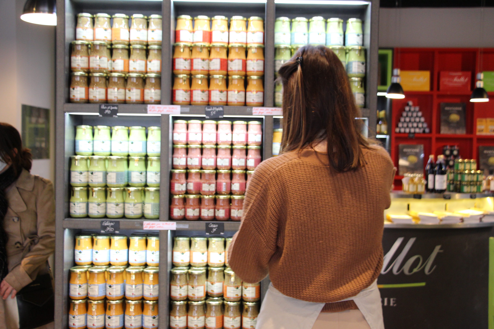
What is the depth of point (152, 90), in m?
2.27
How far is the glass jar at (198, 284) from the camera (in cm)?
226.8
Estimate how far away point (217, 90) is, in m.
2.27
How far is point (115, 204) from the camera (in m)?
2.28
